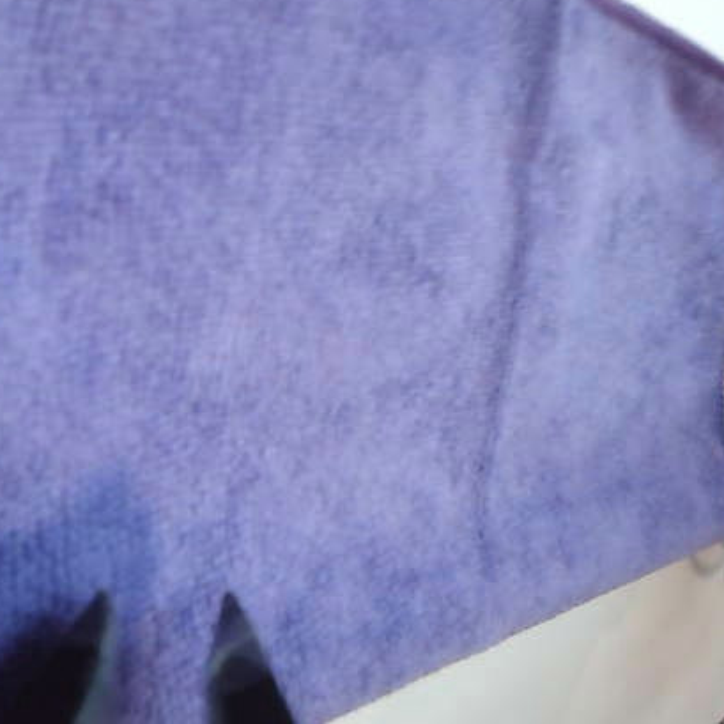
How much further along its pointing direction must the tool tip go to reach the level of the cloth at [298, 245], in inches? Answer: 2.6 inches
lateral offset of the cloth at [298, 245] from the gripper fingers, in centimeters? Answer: right 1.8 centimeters
